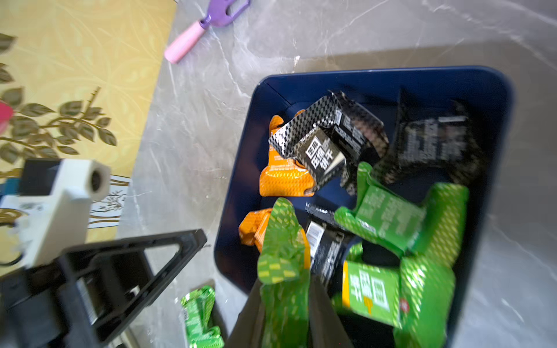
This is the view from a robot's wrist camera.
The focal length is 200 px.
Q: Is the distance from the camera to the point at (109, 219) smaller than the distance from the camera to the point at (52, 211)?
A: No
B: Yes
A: A
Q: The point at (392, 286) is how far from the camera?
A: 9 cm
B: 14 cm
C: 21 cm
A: B
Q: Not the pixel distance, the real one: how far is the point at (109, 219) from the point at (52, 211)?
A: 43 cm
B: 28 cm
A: A
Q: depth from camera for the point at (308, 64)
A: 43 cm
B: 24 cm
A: B
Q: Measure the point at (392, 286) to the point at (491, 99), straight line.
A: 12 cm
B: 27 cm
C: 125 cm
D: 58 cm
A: A
